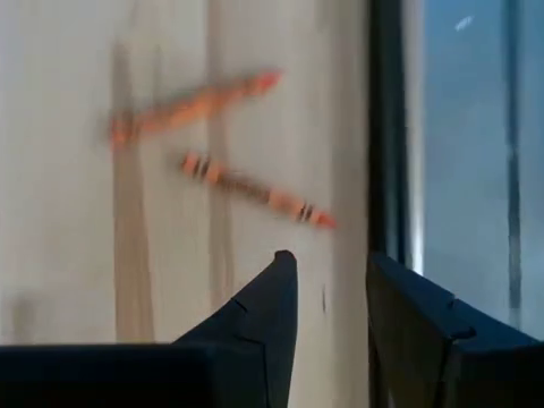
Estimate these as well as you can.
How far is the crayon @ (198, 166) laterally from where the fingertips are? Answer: 6.3 cm to the left
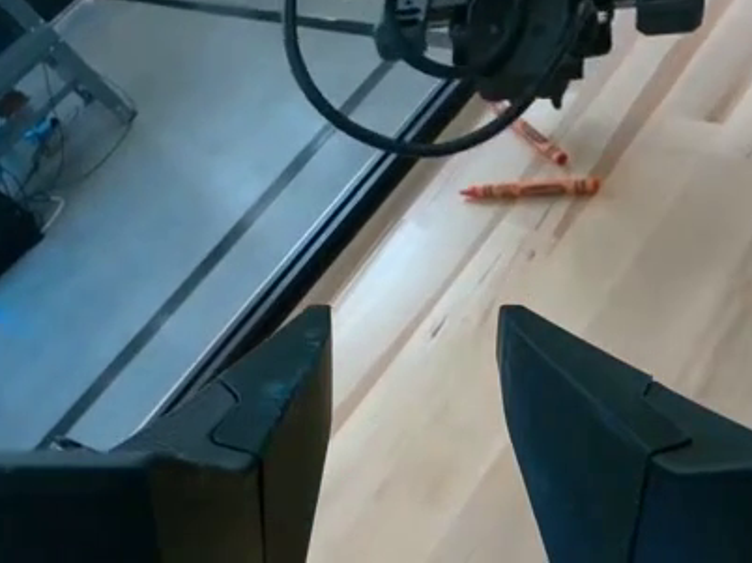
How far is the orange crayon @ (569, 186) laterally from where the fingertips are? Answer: 11.7 cm to the right
